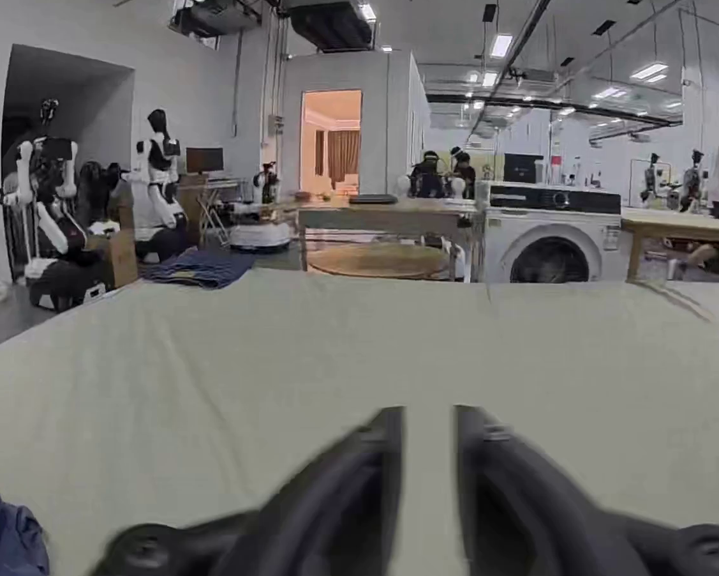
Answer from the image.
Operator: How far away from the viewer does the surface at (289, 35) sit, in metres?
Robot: about 5.65 m
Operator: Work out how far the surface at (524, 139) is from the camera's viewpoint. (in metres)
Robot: about 6.96 m
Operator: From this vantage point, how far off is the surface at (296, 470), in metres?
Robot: about 0.35 m
